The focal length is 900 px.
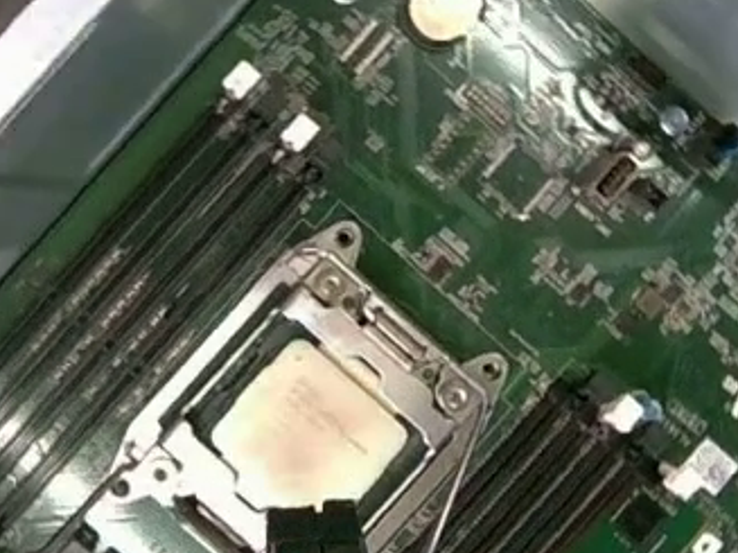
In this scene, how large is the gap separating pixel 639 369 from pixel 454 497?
0.064m

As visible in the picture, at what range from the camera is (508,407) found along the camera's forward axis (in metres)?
0.263

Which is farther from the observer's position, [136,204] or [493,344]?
[493,344]

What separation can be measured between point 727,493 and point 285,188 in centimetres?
15.4

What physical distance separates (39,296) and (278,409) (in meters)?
0.073

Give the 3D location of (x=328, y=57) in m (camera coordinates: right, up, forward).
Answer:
(-0.011, 0.062, 0.248)

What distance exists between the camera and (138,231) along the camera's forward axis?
24.3 centimetres

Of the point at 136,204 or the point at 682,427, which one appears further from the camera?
the point at 682,427

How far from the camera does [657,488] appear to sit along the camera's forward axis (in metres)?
0.254

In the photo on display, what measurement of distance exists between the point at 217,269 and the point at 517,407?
93 mm

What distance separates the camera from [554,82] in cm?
25.8

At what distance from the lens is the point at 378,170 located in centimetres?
25.3

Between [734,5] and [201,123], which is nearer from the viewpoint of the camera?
[201,123]

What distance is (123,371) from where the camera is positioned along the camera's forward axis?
0.804ft

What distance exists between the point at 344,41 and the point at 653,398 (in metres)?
0.134

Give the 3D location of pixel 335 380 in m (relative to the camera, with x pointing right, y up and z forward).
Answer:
(-0.010, -0.028, 0.248)

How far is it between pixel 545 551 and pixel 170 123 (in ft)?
0.521

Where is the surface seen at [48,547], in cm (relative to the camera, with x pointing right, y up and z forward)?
(-8.9, -7.6, 24.8)

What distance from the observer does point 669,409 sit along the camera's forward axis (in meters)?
0.270

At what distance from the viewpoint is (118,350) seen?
24.3 centimetres

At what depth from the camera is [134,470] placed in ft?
0.808
